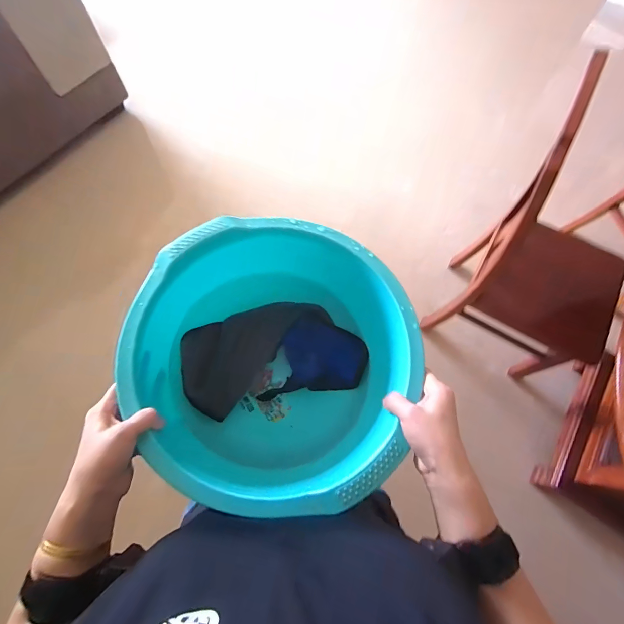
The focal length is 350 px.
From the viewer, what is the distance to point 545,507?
1373mm

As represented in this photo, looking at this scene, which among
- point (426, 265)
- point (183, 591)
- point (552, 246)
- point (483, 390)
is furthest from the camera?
point (426, 265)

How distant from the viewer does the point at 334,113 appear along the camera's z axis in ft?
6.49

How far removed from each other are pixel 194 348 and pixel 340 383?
219 mm

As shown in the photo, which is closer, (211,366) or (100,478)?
(100,478)

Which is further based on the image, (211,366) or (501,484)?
(501,484)

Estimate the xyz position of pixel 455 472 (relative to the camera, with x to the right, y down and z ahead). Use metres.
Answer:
(0.134, 0.150, 0.328)

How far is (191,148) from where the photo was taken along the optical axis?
2.15 m

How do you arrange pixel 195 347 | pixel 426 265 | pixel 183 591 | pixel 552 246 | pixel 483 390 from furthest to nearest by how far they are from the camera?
pixel 426 265 > pixel 483 390 > pixel 552 246 > pixel 195 347 > pixel 183 591

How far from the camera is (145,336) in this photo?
42.4 centimetres

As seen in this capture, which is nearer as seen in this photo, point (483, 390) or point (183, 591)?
point (183, 591)

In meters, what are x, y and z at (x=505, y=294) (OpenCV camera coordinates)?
(0.870, -0.080, 1.582)

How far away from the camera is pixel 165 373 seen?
1.539 ft

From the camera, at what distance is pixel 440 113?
1865mm

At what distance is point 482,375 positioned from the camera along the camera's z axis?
5.067ft

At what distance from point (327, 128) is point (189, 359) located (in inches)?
74.69

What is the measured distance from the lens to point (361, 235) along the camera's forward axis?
6.616 feet

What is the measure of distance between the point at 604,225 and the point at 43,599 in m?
2.17

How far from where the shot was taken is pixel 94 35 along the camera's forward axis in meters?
1.61

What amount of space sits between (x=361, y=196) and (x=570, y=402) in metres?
1.41

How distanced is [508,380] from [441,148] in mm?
1233

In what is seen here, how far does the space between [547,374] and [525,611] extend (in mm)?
1547

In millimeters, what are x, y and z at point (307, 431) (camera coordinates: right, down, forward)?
(-7, 176, 517)
